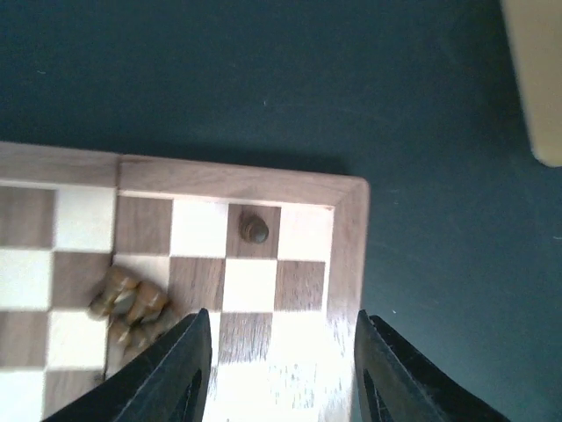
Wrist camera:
Quick one: depth of the board at x=348, y=256?
0.210 metres
How far is point x=51, y=349 located from the board at x=348, y=256?
0.168 metres
From the camera, how far is point x=19, y=131?
0.189 metres
From this vantage point, how far off is point x=51, y=349?
0.174 metres
